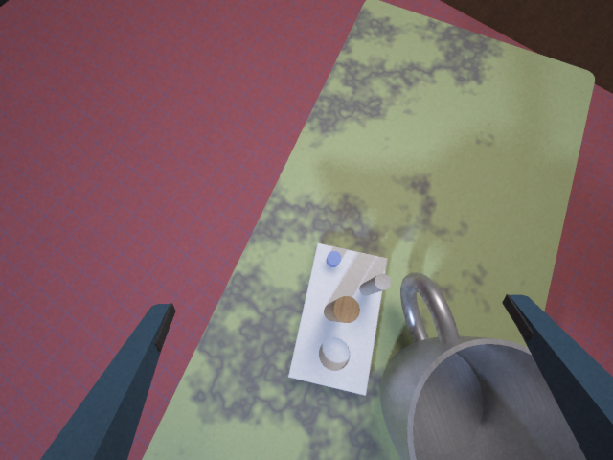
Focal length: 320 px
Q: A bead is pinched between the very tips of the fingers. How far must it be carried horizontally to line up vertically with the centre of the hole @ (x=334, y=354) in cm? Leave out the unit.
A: 3
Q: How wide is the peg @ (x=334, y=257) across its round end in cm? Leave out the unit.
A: 1
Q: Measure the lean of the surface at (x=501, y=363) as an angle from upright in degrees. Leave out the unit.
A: 4
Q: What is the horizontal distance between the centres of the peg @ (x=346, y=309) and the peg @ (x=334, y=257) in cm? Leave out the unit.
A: 3
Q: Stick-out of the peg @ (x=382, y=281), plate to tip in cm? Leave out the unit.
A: 5
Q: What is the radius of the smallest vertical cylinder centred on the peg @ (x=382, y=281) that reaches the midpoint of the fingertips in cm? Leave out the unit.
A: 3
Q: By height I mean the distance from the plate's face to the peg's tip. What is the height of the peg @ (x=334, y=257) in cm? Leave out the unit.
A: 1
